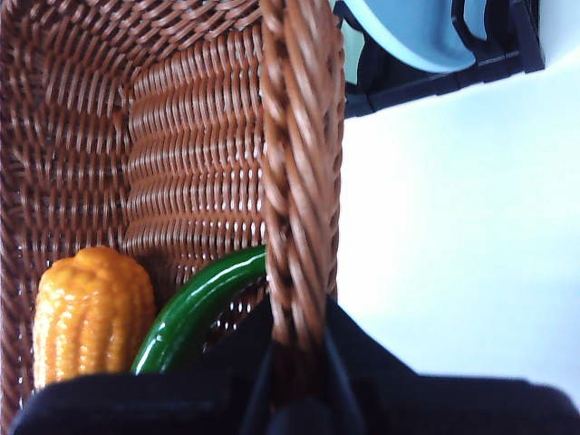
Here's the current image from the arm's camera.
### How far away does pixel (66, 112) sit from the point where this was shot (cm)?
22.6

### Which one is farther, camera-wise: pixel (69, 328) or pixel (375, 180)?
pixel (375, 180)

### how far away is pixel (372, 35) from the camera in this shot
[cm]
34.3

